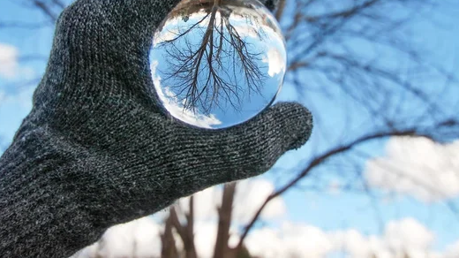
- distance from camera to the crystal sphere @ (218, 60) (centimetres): 35
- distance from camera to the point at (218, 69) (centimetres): 35
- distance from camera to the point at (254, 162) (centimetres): 38
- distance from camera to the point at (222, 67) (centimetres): 35
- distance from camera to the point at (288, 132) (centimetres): 40
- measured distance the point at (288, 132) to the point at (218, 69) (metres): 0.07
